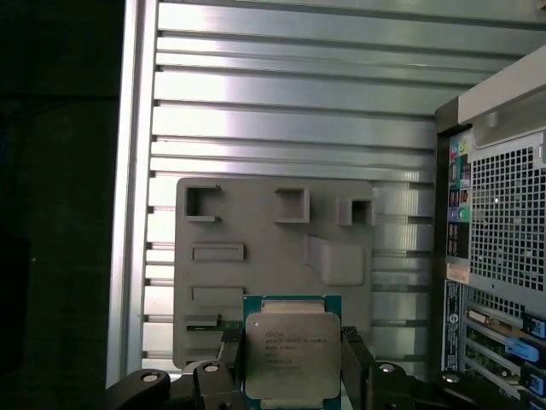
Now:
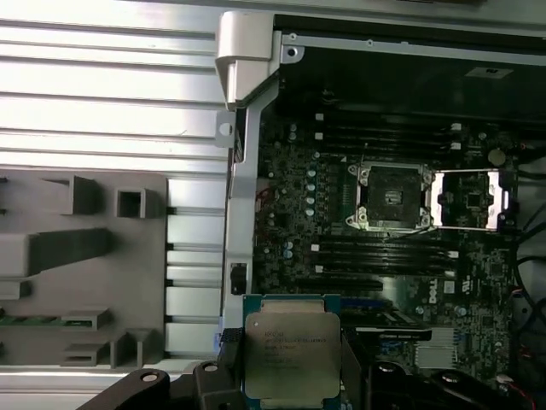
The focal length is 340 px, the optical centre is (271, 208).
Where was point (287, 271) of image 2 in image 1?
hidden
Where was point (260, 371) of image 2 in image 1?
moved
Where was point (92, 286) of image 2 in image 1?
[306, 292]
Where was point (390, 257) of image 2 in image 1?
out of view
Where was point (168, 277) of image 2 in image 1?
[376, 282]
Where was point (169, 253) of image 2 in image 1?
[376, 259]
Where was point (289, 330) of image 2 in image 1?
moved
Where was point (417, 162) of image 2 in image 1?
out of view
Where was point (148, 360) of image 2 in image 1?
hidden
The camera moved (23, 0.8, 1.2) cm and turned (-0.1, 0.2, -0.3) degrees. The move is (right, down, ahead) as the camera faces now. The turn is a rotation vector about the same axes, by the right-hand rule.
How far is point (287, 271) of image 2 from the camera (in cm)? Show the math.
In image 1: hidden, so can't triangulate
Estimated depth ≈ 36.0 cm
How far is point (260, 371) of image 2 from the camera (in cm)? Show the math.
In image 1: it moved, so can't triangulate
Estimated depth ≈ 14.9 cm
